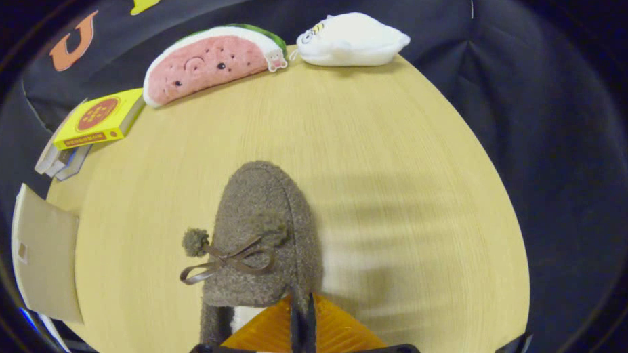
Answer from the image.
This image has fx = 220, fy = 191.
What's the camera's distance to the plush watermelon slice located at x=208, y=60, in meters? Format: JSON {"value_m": 0.315}
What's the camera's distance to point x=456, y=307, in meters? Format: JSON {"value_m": 0.140}
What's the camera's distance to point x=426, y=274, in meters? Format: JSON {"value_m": 0.166}
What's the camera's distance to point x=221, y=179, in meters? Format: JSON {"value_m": 0.251}
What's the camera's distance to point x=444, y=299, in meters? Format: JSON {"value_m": 0.148}
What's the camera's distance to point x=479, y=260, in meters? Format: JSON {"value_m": 0.164}
